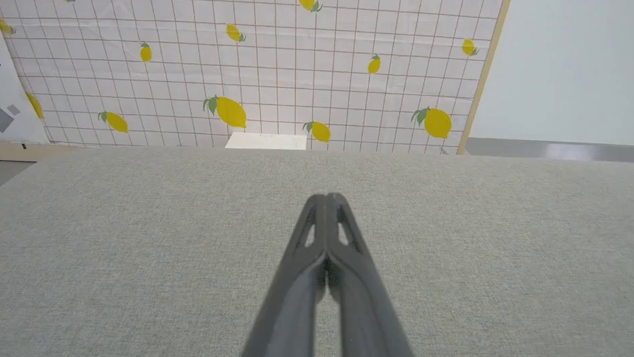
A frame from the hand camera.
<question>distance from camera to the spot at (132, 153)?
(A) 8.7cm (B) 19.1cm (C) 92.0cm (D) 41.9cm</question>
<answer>(D)</answer>
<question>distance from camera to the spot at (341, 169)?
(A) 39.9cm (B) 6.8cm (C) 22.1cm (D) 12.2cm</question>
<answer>(A)</answer>
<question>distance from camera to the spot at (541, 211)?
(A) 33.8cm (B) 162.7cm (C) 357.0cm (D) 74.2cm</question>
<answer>(A)</answer>
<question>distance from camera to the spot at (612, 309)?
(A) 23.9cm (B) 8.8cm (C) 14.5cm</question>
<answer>(A)</answer>
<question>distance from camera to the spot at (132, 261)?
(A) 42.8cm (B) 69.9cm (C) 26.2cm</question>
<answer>(C)</answer>
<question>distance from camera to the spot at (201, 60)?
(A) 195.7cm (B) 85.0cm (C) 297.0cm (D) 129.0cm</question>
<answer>(B)</answer>
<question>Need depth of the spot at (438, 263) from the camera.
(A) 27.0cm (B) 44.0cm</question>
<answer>(A)</answer>
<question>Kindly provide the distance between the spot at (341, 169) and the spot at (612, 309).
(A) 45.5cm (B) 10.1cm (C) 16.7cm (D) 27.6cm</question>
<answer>(D)</answer>
